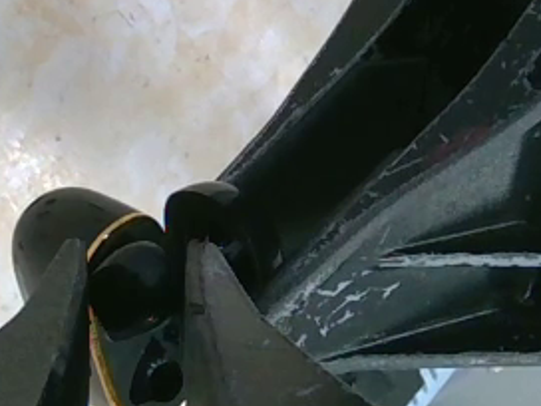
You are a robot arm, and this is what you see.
Operator: As seen in the photo, which lies farther from the camera: the spot at pixel (498,401) or the spot at pixel (267,355)?
Robot: The spot at pixel (498,401)
Operator: As seen in the photo, which lies farther from the camera: the spot at pixel (514,383) or the spot at pixel (337,44)?
Robot: The spot at pixel (514,383)
Operator: As seen in the photo, which lies farther from the camera: the spot at pixel (259,371) or the spot at pixel (434,281)?
Robot: The spot at pixel (434,281)
Operator: Looking at this photo, what's the depth of the spot at pixel (46,48)? Round it.
Robot: 0.37 m
Operator: Next, the distance between the spot at pixel (267,355) and the spot at pixel (498,401). Round it.
Robot: 0.55 m
Operator: What's the as-the-crow-flies distance from the spot at pixel (337,44) to the spot at pixel (514,383)? Round it.
Robot: 0.48 m
